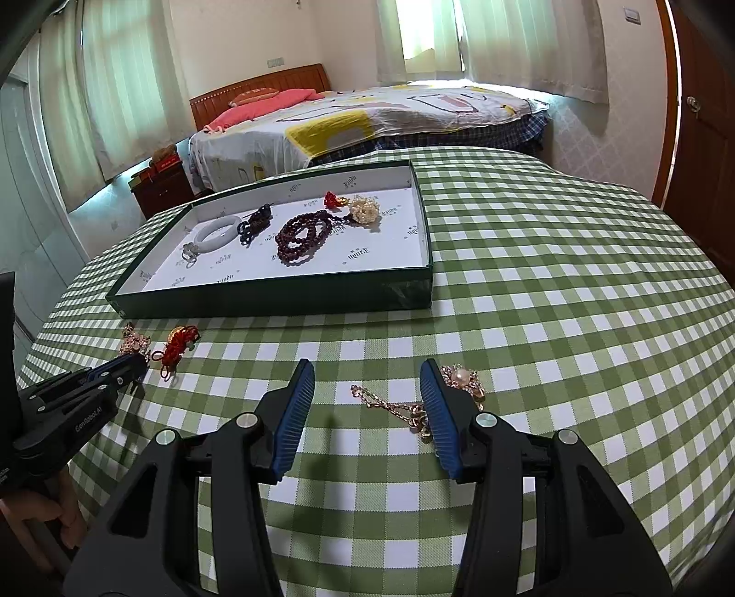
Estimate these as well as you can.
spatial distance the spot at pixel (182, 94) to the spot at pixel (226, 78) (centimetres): 46.3
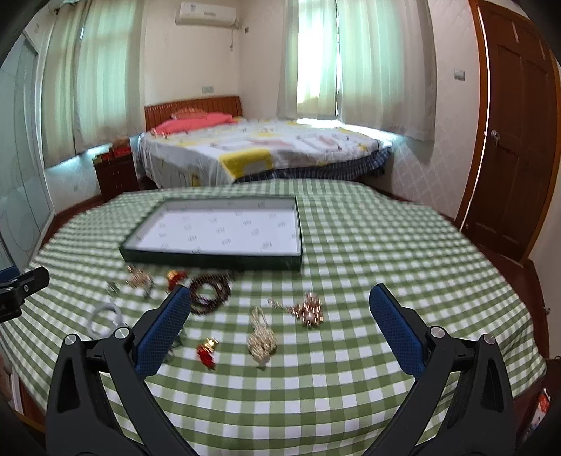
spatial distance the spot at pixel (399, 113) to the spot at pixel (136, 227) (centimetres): 178.0
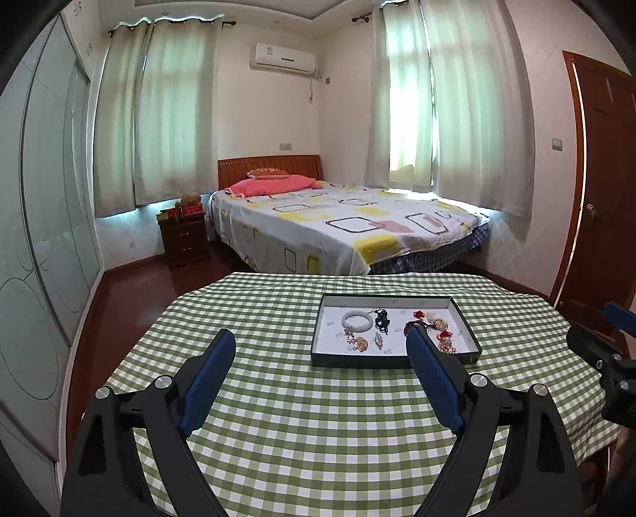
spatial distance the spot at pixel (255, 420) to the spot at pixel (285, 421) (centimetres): 4.6
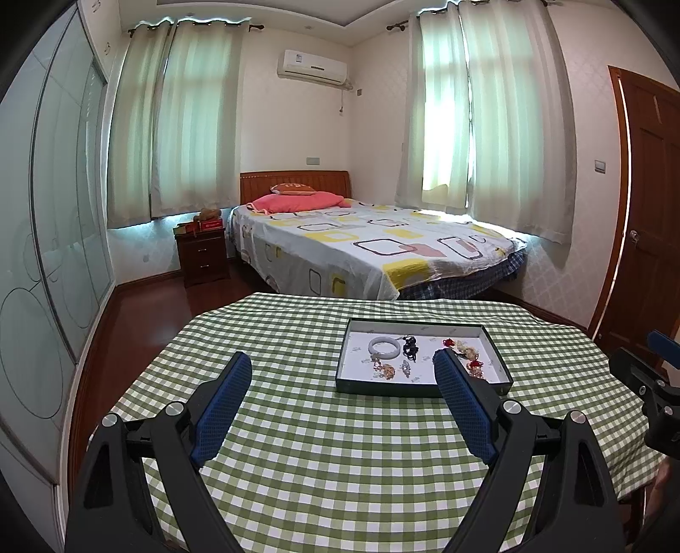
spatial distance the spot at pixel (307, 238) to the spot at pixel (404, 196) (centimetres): 152.3
